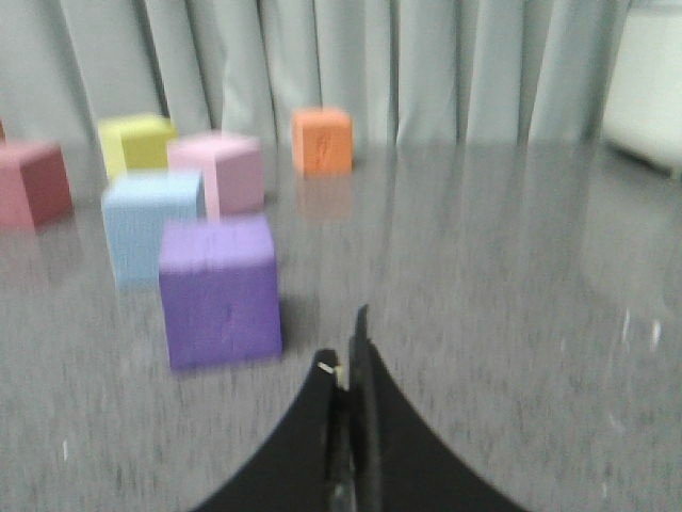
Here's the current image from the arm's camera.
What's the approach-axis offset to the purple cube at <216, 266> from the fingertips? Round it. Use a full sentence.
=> For the fingertips to be even with the purple cube at <216, 266>, the arm must advance 14 cm.
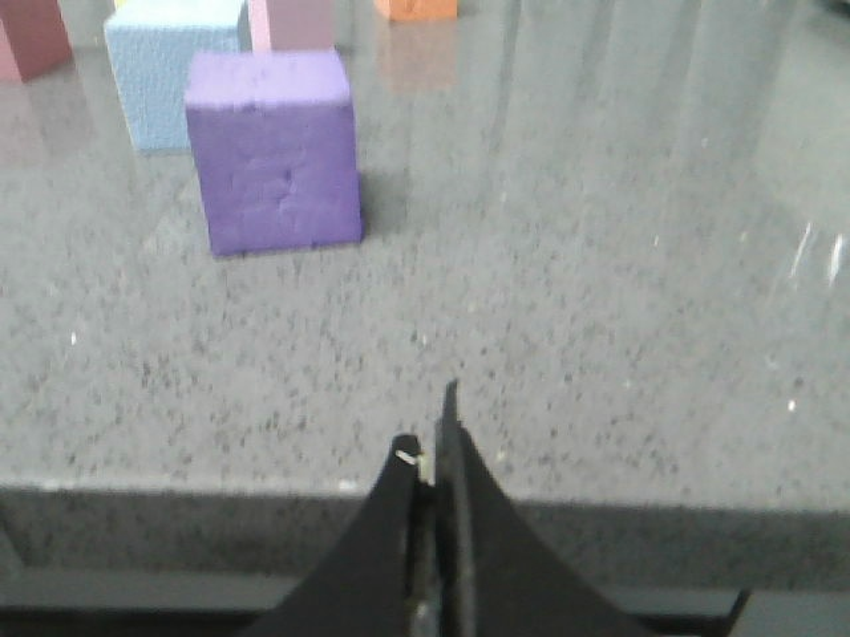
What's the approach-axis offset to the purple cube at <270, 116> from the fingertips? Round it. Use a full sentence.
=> For the fingertips to be even with the purple cube at <270, 116>, the arm must advance 14 cm.
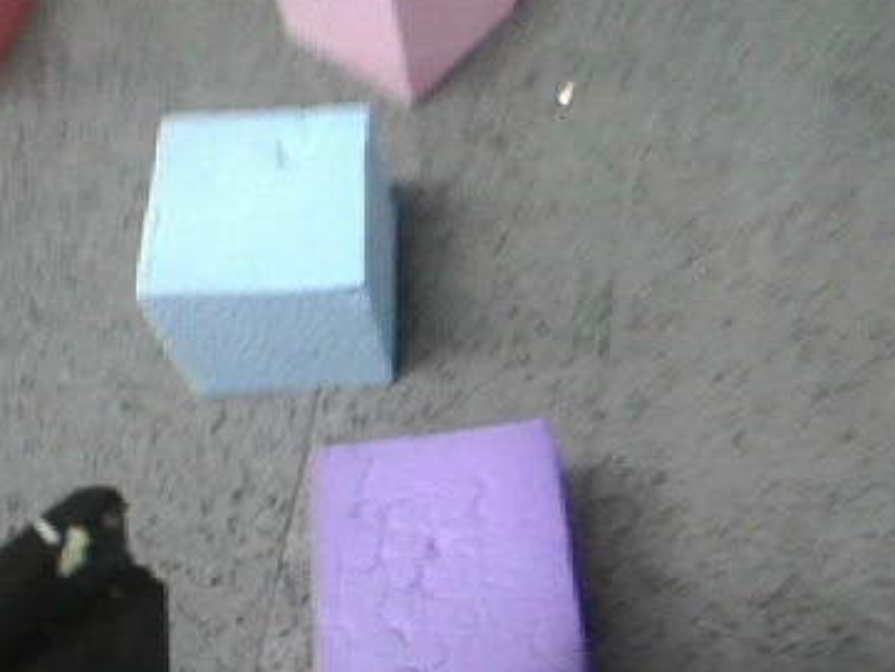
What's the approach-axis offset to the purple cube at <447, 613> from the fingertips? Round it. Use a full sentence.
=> For the fingertips to be even with the purple cube at <447, 613>, the arm must advance 13 cm.
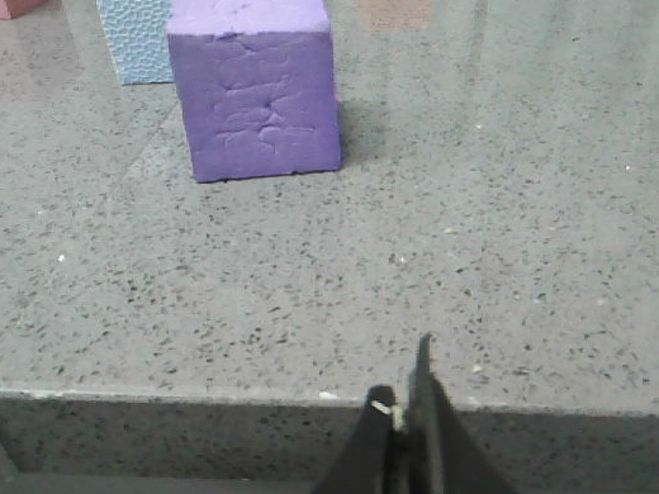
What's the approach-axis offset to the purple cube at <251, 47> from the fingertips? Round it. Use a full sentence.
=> For the fingertips to be even with the purple cube at <251, 47>, the arm must advance 14 cm.
